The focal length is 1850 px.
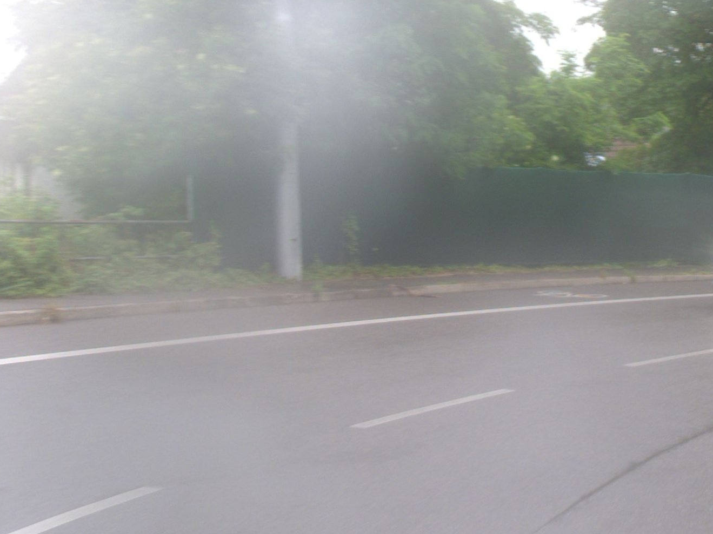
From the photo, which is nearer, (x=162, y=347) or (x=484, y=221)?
(x=162, y=347)

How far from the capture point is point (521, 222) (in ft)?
104

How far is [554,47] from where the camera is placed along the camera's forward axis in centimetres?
2893

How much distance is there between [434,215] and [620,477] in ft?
62.9

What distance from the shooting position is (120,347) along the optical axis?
17.4 meters

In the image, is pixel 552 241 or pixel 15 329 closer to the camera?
pixel 15 329

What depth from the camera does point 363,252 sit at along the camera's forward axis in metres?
28.1

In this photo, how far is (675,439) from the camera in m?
12.6

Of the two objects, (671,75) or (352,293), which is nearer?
(352,293)

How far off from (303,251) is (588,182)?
874 centimetres

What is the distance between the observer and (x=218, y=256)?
24.8m

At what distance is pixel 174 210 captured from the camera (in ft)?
83.9

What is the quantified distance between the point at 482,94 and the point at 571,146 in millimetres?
5859

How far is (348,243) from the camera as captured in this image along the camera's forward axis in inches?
1093

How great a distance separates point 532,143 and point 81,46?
7.53 m

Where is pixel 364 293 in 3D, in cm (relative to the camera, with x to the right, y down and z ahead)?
(11, 37, 2537)

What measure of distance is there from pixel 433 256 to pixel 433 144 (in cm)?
179

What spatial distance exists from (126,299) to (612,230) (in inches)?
572

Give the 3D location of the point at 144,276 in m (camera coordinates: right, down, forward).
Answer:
(-2.70, 0.12, 23.67)

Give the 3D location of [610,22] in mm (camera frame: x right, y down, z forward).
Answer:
(5663, -5410, 41124)

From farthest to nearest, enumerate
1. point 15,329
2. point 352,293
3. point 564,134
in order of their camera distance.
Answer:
point 564,134 → point 352,293 → point 15,329

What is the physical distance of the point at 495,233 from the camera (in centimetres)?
3102

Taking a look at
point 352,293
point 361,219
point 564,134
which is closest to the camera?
point 352,293
